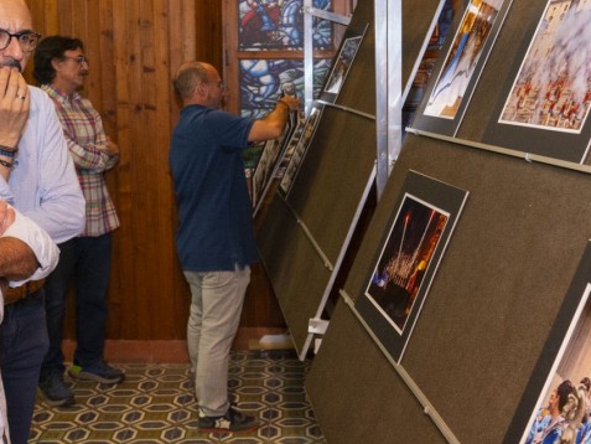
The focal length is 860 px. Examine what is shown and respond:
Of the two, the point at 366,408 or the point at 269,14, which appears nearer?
the point at 366,408

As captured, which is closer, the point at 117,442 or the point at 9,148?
the point at 9,148

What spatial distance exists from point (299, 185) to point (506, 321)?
2845mm

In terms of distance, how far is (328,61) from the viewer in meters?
5.86

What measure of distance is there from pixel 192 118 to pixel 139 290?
1.79 metres

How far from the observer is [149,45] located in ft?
17.6

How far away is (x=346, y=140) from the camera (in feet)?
11.6

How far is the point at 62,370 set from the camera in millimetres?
5024

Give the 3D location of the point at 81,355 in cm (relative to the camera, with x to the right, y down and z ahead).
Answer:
(-131, 81, 532)

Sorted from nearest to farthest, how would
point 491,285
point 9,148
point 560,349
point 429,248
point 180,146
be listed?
point 560,349
point 491,285
point 429,248
point 9,148
point 180,146

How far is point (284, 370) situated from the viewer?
5376 millimetres

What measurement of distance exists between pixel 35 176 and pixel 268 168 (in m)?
2.78

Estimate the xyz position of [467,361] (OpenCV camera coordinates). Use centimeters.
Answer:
(31, 25, 156)

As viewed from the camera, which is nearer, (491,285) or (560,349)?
(560,349)

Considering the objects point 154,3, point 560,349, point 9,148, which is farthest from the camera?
point 154,3

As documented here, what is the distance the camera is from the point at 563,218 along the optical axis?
1.39 m

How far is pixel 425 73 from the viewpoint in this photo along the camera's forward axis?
3739 millimetres

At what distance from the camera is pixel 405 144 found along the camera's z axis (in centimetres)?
258

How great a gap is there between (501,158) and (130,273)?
13.5 feet

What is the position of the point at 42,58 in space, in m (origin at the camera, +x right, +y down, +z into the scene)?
(-1.38, -0.89, 4.72)

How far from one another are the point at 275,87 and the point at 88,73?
128cm

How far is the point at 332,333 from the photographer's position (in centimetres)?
261

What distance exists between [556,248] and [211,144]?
288 cm
